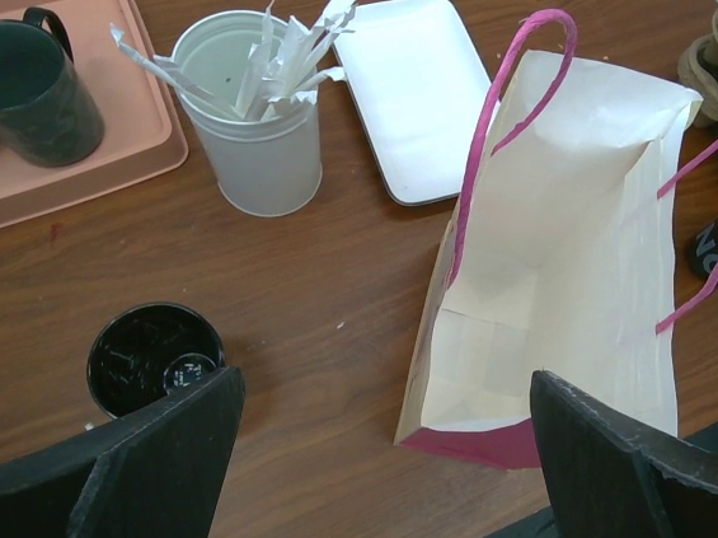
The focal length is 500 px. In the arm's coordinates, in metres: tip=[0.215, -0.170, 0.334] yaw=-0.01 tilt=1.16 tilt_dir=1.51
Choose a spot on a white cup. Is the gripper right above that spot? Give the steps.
White cup: pixel (267, 167)
Where the gripper would land: (355, 434)
Gap right in the picture ≈ -0.085 m
Gap up in the picture ≈ 0.212 m
Picture right, in the arm's axes = (cos(yaw), sin(yaw)) = (cos(-0.01), sin(-0.01)) = (1.000, -0.010)
Picture up, in the arm's axes = (-sin(yaw), cos(yaw)) = (0.010, 1.000)
Move = gap right × picture right + gap up × picture up = -0.085 × (1.000, -0.010) + 0.212 × (0.010, 1.000) = (-0.083, 0.213) m
Goal = tip + move = (0.215, -0.170) + (-0.083, 0.213) = (0.132, 0.043) m
Length of the move = √((-0.083)² + 0.213²) = 0.229 m
Lined up (within 0.02 m)? 0.229 ≥ 0.02, so no
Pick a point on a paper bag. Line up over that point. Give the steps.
Paper bag: pixel (577, 164)
Where the gripper would land: (355, 434)
Gap right in the picture ≈ 0.134 m
Gap up in the picture ≈ 0.164 m
Picture right, in the arm's axes = (cos(yaw), sin(yaw)) = (cos(-0.01), sin(-0.01)) = (1.000, -0.010)
Picture up, in the arm's axes = (-sin(yaw), cos(yaw)) = (0.010, 1.000)
Move = gap right × picture right + gap up × picture up = 0.134 × (1.000, -0.010) + 0.164 × (0.010, 1.000) = (0.136, 0.163) m
Goal = tip + move = (0.215, -0.170) + (0.136, 0.163) = (0.351, -0.007) m
Length of the move = √(0.136² + 0.163²) = 0.212 m
Lined up before moving (within 0.02 m)? 0.212 ≥ 0.02, so no
